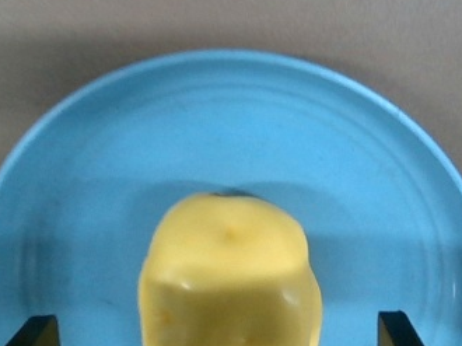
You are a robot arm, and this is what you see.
To place the potato at the plate at (254, 115), would a person move it down or up in the picture? Answer: Up
Should the gripper move to the right or to the left in order to pull away from the plate at (254, 115)? Answer: Left
